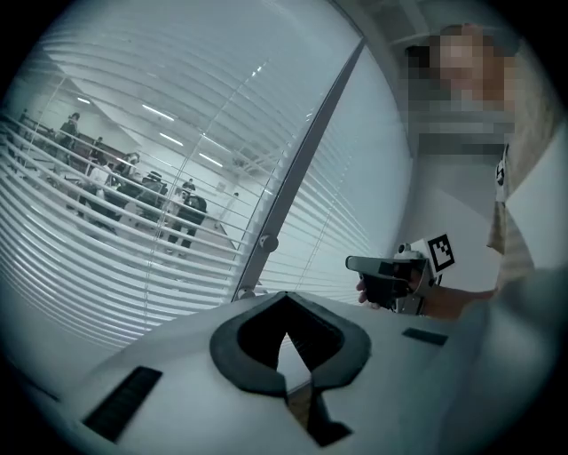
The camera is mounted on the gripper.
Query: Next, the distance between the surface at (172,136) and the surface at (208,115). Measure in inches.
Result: around 2.1 inches
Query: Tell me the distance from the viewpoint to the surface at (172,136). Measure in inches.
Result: around 4.6 inches
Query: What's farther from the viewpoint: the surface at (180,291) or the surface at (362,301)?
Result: the surface at (362,301)
